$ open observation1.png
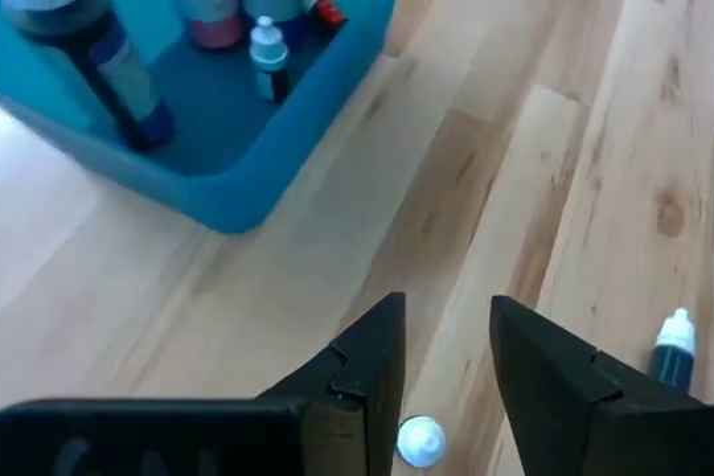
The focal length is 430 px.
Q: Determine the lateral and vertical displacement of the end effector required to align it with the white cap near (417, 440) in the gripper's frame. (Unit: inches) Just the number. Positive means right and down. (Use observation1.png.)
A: [-0.4, 3.6]
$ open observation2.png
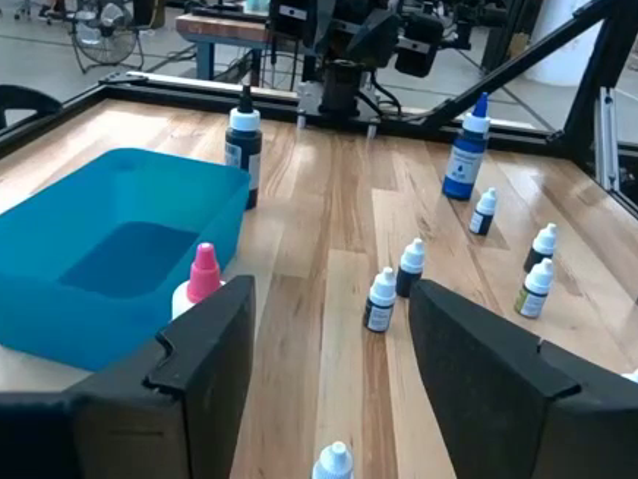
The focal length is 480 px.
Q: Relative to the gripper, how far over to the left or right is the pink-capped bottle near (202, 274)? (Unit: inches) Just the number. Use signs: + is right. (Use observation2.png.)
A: -2.0
